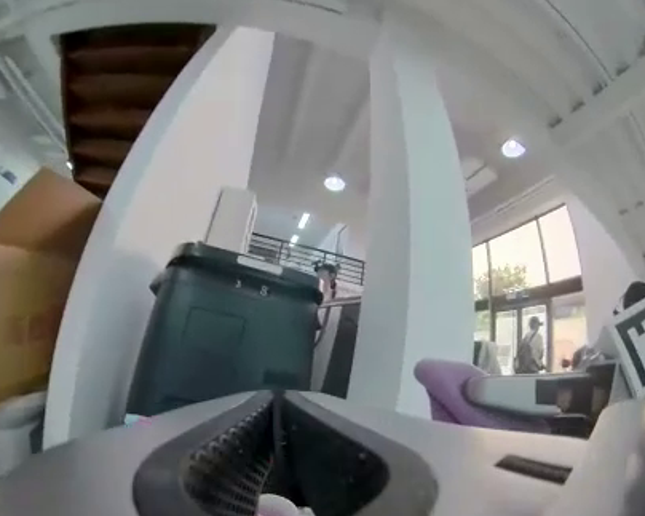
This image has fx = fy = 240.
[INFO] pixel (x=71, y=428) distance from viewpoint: 0.346 m.
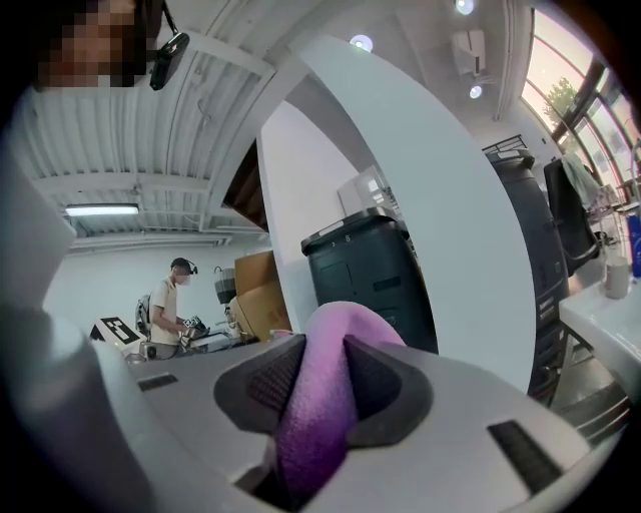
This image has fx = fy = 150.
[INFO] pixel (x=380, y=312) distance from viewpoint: 0.604 m.
